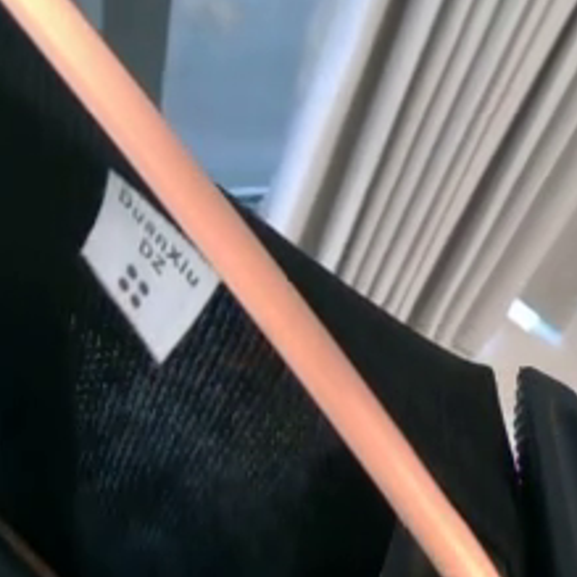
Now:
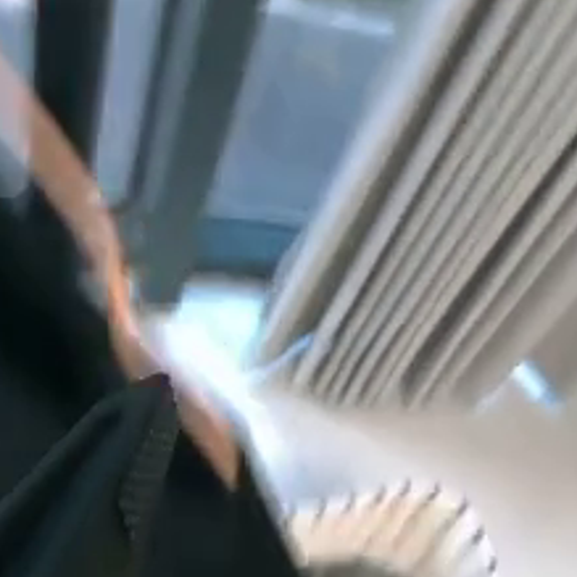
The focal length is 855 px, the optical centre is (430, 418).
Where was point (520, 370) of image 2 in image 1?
[516, 306]
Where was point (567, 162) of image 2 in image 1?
[545, 74]
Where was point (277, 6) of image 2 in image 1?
out of view
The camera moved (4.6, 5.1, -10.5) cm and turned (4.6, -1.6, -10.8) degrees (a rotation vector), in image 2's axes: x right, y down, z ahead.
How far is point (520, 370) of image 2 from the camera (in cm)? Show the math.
In image 1: (516, 306)
Lens distortion: small
Without the rotation = (516, 306) rotated by (-4.6, 1.6, 10.8) degrees = (552, 395)
Parallax in x = 552 − 520 = 32 px
Pixels from centre = 552 − 430 = 122 px
Depth = (focal length × move right − pixels from centre × move ahead) ÷ parallax = (855 × 4.6 − 122 × (-10.5)) ÷ 32 = (3933 − (-1281)) ÷ 32 = 5214 ÷ 32 = 162.9 cm
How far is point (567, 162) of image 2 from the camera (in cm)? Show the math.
In image 1: (545, 74)
Lens distortion: small
Without the rotation = (545, 74) rotated by (-4.6, 1.6, 10.8) degrees = (621, 178)
Parallax in x = 621 − 567 = 54 px
Pixels from centre = 621 − 430 = 191 px
Depth = (focal length × move right − pixels from centre × move ahead) ÷ parallax = (855 × 4.6 − 191 × (-10.5)) ÷ 54 = (3933 − (-2005.5)) ÷ 54 = 5938.5 ÷ 54 = 110.0 cm
